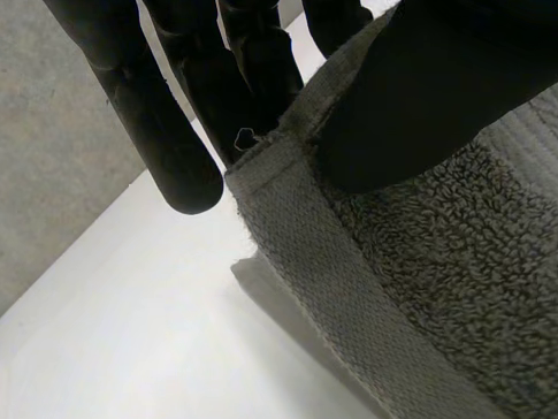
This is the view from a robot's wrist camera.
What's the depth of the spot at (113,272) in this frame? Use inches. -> The depth is 20.3 in.
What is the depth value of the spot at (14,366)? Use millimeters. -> Roughly 505 mm.
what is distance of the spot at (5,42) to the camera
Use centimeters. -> Around 56.0 cm.
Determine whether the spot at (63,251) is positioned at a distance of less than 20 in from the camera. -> no
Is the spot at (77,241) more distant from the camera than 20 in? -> yes
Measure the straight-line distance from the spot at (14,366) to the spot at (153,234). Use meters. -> About 0.201 m, straight-line.
